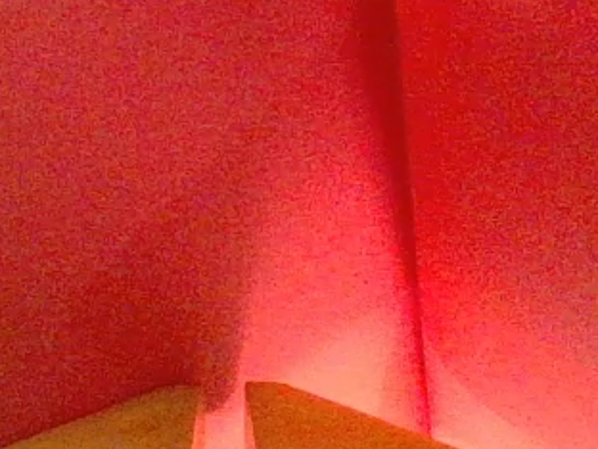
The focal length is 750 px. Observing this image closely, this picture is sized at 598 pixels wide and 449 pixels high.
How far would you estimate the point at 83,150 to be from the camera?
62 mm

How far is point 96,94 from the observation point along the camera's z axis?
0.06m

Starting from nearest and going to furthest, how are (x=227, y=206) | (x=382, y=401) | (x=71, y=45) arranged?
(x=71, y=45) < (x=227, y=206) < (x=382, y=401)

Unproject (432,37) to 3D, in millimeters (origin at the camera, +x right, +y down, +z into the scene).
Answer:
(14, -20, 81)

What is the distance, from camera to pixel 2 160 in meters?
0.06

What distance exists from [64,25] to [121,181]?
0.054 ft

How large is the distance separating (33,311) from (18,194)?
0.01 m

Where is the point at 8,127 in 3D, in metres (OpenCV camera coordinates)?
(-0.023, -0.007, 0.057)

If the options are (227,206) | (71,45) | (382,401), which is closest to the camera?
(71,45)

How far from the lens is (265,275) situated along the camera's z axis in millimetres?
87

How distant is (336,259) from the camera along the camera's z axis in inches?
3.68

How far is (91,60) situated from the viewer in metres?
0.06

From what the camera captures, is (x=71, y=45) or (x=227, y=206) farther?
(x=227, y=206)

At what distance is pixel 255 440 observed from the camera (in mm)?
76

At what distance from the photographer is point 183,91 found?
6.6 cm

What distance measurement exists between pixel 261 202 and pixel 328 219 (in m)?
0.01

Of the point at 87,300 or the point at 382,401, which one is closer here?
the point at 87,300

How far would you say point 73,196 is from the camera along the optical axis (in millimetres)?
64

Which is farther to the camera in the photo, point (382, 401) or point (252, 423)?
point (382, 401)

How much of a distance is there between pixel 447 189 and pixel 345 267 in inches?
0.62

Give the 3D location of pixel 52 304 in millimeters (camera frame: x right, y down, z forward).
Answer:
(-23, 7, 68)

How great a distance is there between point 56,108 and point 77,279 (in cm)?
1.8
